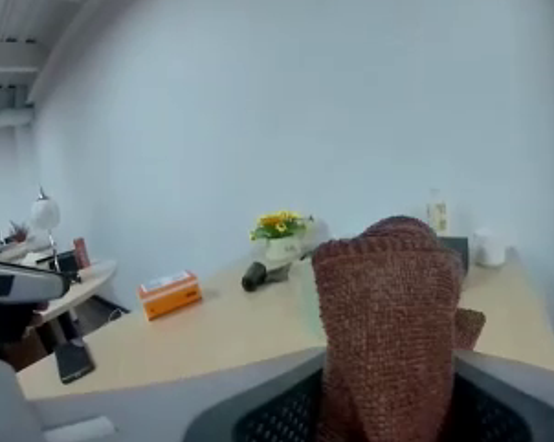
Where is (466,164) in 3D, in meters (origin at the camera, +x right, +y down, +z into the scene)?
(0.573, -0.182, 0.700)

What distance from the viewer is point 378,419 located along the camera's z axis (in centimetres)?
6.9

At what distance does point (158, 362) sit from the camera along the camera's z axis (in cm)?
55.1

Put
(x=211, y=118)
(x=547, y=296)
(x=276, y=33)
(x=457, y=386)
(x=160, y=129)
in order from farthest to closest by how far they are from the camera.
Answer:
(x=160, y=129) > (x=211, y=118) > (x=276, y=33) > (x=547, y=296) > (x=457, y=386)

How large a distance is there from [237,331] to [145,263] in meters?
1.615

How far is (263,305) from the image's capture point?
2.333 feet

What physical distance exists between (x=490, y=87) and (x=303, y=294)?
0.801 meters

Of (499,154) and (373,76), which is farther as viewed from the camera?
(373,76)

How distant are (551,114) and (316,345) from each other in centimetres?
90.4

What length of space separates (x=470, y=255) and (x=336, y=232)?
1.699ft

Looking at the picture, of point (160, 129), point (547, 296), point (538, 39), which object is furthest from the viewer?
point (160, 129)

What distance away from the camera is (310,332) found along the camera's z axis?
0.542 m

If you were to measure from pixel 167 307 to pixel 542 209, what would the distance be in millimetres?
1133

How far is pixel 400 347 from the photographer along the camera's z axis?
7.0cm

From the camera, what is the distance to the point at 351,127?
91.0cm

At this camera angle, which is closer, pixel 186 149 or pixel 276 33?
pixel 276 33

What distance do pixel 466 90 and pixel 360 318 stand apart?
892 millimetres

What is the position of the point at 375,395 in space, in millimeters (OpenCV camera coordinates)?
(25, 52, 71)

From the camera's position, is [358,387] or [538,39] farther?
[538,39]

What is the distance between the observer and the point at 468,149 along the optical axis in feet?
2.252

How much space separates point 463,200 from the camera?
73.3 cm

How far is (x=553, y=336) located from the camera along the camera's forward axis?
28.0 cm

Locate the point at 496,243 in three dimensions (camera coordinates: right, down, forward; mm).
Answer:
(556, 65, 558)
